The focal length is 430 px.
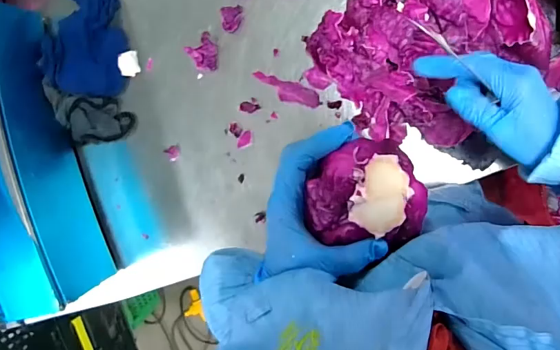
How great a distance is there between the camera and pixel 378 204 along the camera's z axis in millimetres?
297

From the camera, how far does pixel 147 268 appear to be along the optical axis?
2.146ft

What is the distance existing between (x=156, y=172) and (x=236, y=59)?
0.21 m

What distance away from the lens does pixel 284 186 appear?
0.34 m

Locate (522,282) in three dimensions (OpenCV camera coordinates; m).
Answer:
(0.144, 0.066, 0.220)

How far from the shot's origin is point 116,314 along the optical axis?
121.1 cm

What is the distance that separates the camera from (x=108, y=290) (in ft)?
2.21

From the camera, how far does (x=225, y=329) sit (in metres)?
0.36

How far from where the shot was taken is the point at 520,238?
25.9 centimetres

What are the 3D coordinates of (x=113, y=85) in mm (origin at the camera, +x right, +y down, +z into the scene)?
(-262, -138, 619)

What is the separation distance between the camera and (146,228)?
2.133 ft

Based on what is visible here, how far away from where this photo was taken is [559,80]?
1.445 feet

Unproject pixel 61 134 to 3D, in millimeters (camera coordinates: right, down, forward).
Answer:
(-359, -65, 626)
